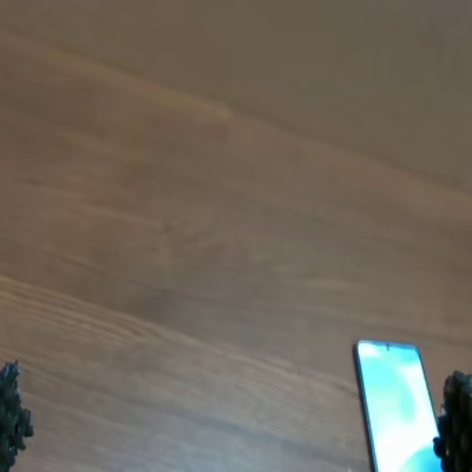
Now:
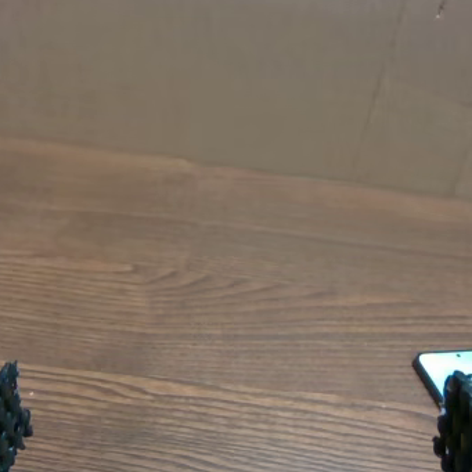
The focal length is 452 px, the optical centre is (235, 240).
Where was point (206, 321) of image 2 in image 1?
[212, 286]
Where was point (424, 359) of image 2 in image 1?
[361, 345]
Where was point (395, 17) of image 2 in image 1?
[450, 20]
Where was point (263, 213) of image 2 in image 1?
[280, 182]
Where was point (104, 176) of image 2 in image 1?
[151, 118]
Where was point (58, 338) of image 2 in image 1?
[105, 283]
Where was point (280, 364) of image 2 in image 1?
[257, 331]
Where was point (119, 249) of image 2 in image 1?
[156, 205]
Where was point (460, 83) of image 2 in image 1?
out of view
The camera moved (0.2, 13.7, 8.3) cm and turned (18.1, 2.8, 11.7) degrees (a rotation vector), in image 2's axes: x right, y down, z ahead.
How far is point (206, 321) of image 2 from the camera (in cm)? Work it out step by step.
Same point in image 1: (212, 286)
Lens distortion: small
Corrected for the turn = (212, 286) rotated by (-18.1, -2.8, -11.7) degrees = (213, 446)
Parallax in y = 446 − 321 = 125 px
Pixels from centre = 446 − 240 = 206 px
Depth = (focal length × move down − pixels from centre × move ahead) / parallax = (452 × 13.7 − 206 × 8.3) / 125 = (6192.4 − 1709.8) / 125 = 4482.6 / 125 = 35.9 cm
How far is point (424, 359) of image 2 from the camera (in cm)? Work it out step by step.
Same point in image 1: (361, 345)
Lens distortion: small
Corrected for the turn = (361, 345) rotated by (-18.1, -2.8, -11.7) degrees = (388, 479)
Parallax in y = 479 − 359 = 120 px
Pixels from centre = 479 − 240 = 239 px
Depth = (focal length × move down − pixels from centre × move ahead) / parallax = (452 × 13.7 − 239 × 8.3) / 120 = (6192.4 − 1983.7) / 120 = 4208.7 / 120 = 35.1 cm
